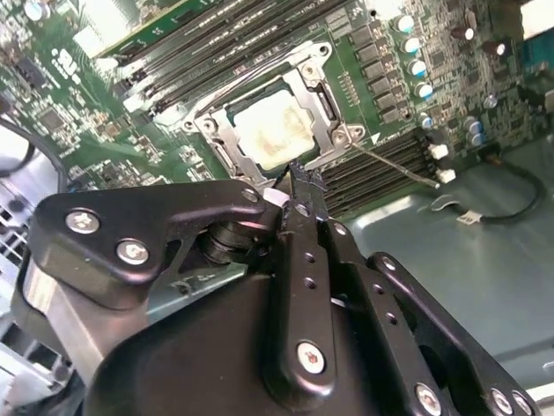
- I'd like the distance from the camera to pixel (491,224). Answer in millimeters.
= 205
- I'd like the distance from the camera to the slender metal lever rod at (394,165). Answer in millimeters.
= 239
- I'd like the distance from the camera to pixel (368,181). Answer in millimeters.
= 246
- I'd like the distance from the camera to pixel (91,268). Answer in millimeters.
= 64
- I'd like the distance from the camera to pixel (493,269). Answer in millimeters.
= 184
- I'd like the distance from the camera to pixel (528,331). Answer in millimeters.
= 152
